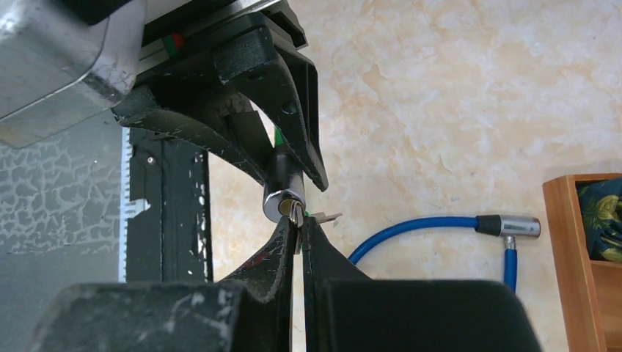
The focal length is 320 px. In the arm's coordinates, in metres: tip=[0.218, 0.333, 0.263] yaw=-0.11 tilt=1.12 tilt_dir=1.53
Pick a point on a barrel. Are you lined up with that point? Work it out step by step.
Barrel: pixel (282, 193)
Going straight down, the gripper lands at: (336, 244)
Offset right in the image: about -0.010 m
Offset up in the image: about 0.014 m
Image right, in the arm's axes = (cos(yaw), sin(yaw)) = (cos(-0.11), sin(-0.11)) = (0.994, -0.110)
Image up, in the arm's axes = (-sin(yaw), cos(yaw)) = (0.110, 0.994)
Move = offset right * image right + offset up * image up = -0.010 * (0.994, -0.110) + 0.014 * (0.110, 0.994) = (-0.008, 0.015) m
Goal = tip + move = (0.218, 0.333) + (-0.008, 0.015) = (0.210, 0.348) m
Distance to move = sqrt((-0.008)^2 + 0.015^2) = 0.017 m
Lined up (within 0.02 m)? 0.017 < 0.02, so yes
